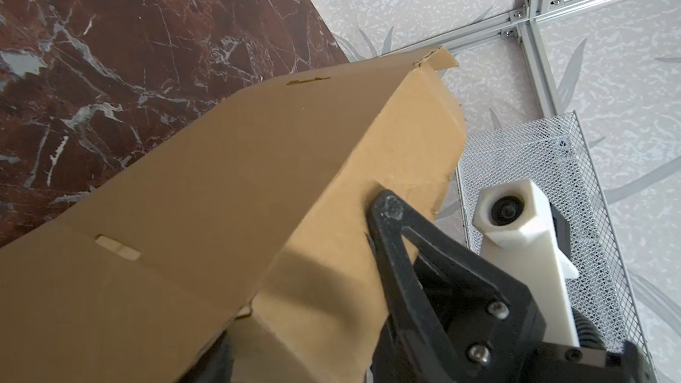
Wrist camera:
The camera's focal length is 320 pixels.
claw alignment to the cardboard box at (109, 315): 6.1 centimeters left, then 0.7 centimeters up
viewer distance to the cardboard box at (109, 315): 9.7 centimeters
